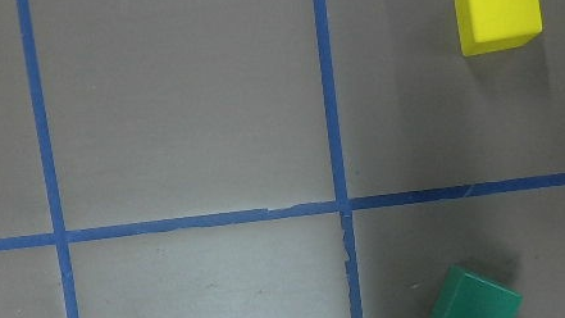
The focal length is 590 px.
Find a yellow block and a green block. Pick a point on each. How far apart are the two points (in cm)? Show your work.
Yellow block: at (496, 0), depth ≈ 43.1 cm
Green block: at (473, 312), depth ≈ 45.4 cm
Difference in the image plane ≈ 22.9 cm
Depth difference = 45.4 - 43.1 = 2.3 cm
Total distance = √(difference in the image plane² + depth difference²) = √(22.9² + 2.3²) = 23.0 cm
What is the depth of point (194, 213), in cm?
50.2
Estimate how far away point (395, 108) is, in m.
0.490
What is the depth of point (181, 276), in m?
0.508
